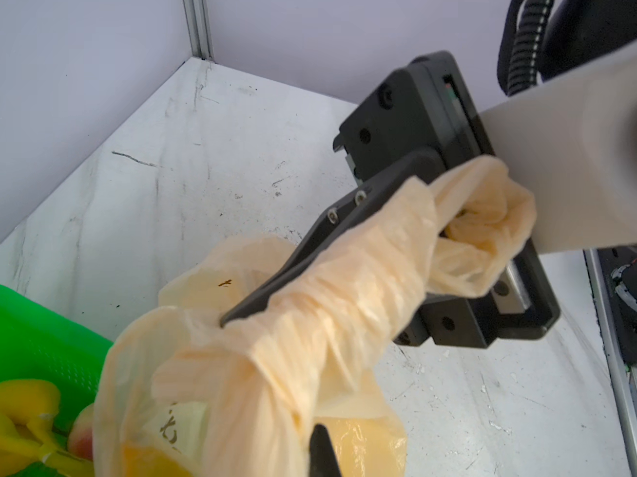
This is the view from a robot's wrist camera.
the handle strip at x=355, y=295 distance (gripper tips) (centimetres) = 5.0
